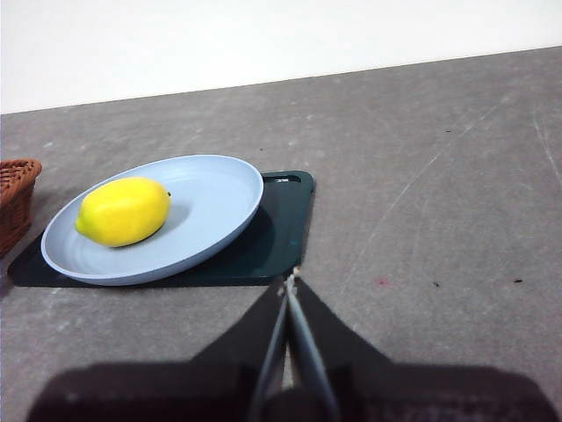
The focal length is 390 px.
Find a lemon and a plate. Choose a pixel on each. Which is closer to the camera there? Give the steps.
Lemon: at (126, 210), depth ≈ 33.6 cm
Plate: at (215, 189), depth ≈ 41.8 cm
Depths: 33.6 < 41.8
Closer: lemon
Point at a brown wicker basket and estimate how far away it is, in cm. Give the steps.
Location: (18, 173)
Edges: (21, 159), (21, 238)
Span in pixels = 238 − 159 = 79 px
Physical span ≈ 8.5 cm
Depth = focal length × physical span / span in pixels = 390 × 8.5 / 79 = 42.0 cm
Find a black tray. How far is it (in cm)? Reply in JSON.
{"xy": [266, 251], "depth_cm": 33.3}
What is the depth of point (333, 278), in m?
0.302
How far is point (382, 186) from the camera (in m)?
0.394
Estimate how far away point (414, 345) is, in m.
0.244
